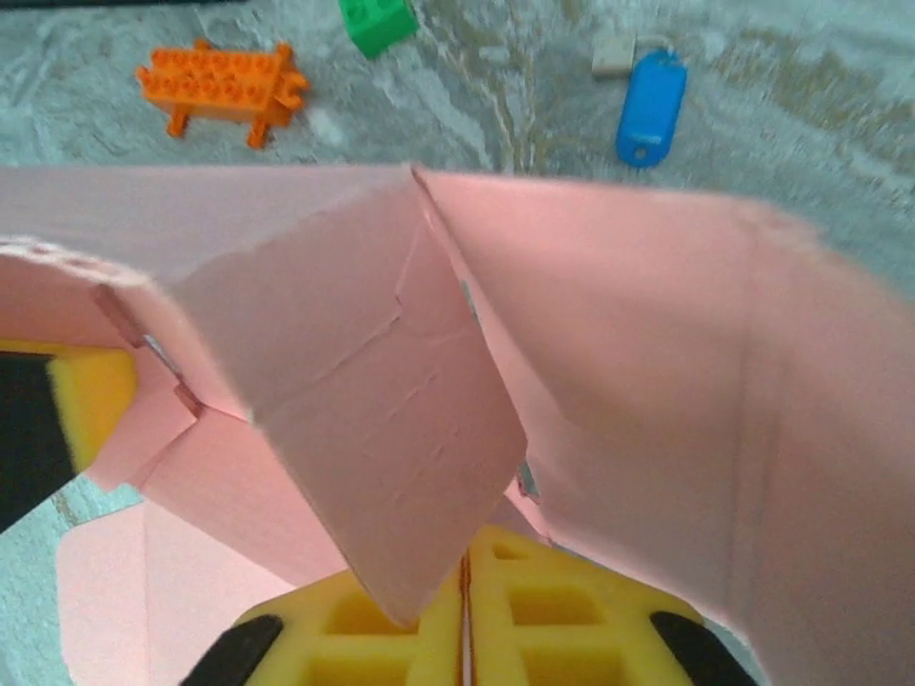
Width-wise, the blue tag comes in at 22 mm.
Tip to tip, the blue tag measures about 51 mm.
The blue tag is at a depth of 231 mm.
